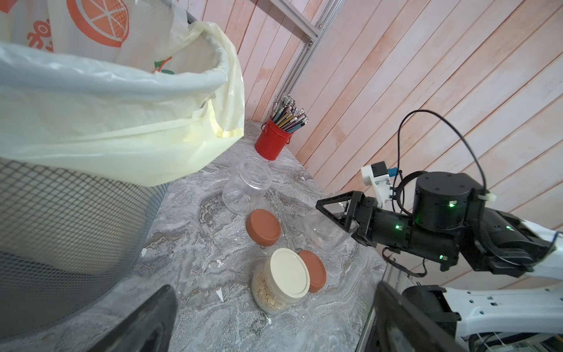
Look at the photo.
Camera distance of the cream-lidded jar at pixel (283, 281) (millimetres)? About 303 mm.
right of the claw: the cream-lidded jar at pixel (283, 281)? Yes.
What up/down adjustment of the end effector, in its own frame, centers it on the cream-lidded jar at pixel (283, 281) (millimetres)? Down 179 mm.
